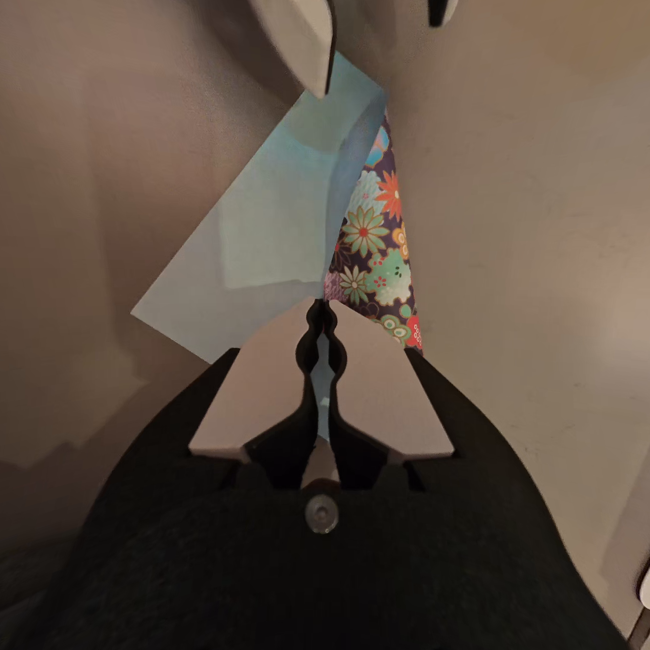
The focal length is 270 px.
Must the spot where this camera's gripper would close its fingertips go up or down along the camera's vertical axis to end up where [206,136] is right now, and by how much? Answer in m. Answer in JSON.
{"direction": "up", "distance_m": 0.074}

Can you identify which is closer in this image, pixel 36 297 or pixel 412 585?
pixel 412 585

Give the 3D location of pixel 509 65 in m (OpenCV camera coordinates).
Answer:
(0.096, -0.135, 0.142)

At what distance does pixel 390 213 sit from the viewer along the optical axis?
0.390 feet

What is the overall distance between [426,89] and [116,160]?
5.89 inches

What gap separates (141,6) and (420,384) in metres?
0.18

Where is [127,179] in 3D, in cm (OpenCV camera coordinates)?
(-8.7, -6.4, 11.9)

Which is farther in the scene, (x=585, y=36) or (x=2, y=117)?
(x=585, y=36)

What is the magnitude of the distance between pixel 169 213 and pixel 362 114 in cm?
10.4

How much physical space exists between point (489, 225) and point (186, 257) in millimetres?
164

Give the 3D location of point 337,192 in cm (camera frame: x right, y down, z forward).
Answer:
(0.6, -6.7, 13.7)

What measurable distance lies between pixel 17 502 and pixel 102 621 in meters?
0.16

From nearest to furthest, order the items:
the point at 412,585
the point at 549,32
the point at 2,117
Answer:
the point at 412,585 < the point at 2,117 < the point at 549,32

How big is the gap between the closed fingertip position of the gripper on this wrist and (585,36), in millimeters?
202

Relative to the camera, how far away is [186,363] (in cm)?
13.8

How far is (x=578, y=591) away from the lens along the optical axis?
1.74 inches

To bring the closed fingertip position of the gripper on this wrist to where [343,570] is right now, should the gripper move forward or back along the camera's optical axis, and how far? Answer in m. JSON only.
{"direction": "back", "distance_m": 0.100}

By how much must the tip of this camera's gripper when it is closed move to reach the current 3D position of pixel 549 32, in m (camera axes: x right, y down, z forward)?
(0.118, -0.143, 0.000)

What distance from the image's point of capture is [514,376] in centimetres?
17.7

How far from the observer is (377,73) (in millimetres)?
131

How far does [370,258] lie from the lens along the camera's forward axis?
12.3 cm

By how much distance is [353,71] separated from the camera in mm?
129

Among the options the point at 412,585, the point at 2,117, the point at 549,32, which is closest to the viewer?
the point at 412,585

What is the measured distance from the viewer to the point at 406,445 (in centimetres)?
6.5

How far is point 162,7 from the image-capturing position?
11.2 centimetres

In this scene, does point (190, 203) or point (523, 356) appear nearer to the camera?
point (190, 203)

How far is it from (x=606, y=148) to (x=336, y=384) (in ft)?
0.72
